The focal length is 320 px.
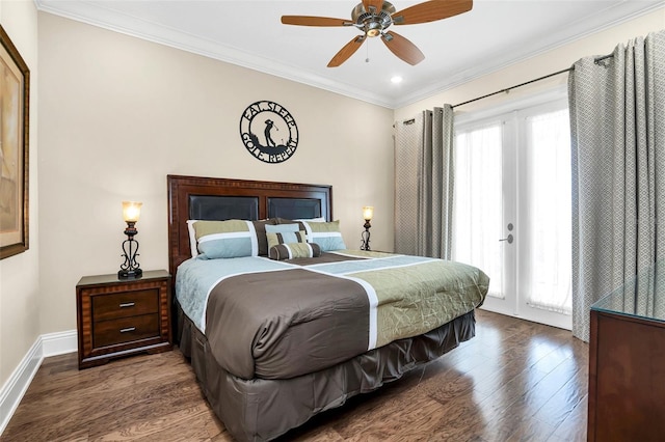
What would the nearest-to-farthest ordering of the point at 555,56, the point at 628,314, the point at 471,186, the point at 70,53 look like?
the point at 628,314, the point at 70,53, the point at 555,56, the point at 471,186

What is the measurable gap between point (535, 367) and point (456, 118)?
2960mm

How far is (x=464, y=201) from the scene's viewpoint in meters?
4.11

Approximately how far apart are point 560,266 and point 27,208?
4.59 meters

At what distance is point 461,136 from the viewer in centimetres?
414

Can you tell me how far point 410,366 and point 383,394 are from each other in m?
0.25

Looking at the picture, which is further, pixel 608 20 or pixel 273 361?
pixel 608 20

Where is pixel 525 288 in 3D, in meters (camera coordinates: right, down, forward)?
(2.14, 0.76, 3.53)

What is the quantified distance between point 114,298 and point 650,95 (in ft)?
14.6

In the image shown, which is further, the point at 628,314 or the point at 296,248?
the point at 296,248

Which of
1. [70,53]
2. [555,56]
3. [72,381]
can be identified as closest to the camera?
[72,381]

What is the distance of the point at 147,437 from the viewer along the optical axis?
161 cm

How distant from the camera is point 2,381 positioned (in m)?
1.77

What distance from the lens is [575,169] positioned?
293 centimetres

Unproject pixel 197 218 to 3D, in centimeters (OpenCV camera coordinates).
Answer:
(-136, -3, 321)

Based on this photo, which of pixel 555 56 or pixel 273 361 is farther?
pixel 555 56

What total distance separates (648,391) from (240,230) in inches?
110

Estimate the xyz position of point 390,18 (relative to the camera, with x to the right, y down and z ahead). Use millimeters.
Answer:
(375, -1322, 2064)

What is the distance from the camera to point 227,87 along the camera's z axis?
345 centimetres

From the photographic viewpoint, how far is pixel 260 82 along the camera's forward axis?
12.0 feet

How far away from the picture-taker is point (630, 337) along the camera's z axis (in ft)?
3.59

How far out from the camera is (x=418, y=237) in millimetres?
4344

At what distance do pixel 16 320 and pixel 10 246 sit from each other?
0.52 m
